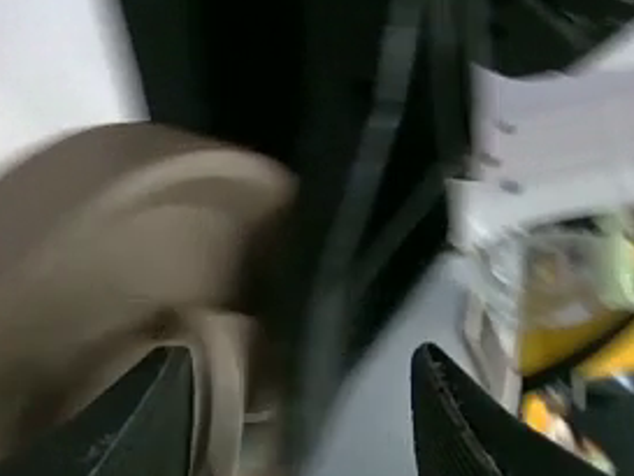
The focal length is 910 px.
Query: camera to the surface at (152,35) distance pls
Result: Approx. 182 millimetres.
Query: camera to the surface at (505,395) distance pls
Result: Approx. 1079 millimetres.
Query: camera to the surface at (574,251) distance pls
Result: Approx. 1113 millimetres.
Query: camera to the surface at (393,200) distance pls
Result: Approx. 203 millimetres.
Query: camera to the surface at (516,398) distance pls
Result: Approx. 1123 millimetres.
